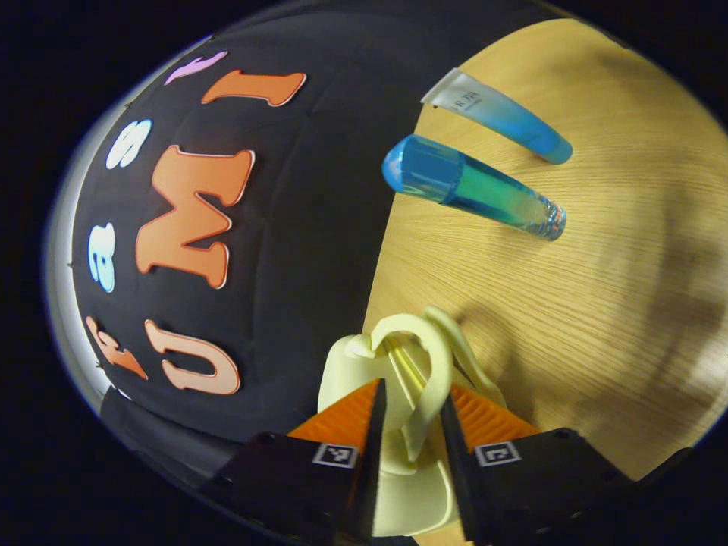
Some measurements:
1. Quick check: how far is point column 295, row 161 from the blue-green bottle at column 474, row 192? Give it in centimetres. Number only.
62.3
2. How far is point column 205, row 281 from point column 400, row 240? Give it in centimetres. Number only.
55.2
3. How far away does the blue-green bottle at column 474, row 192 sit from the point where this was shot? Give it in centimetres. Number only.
11.7
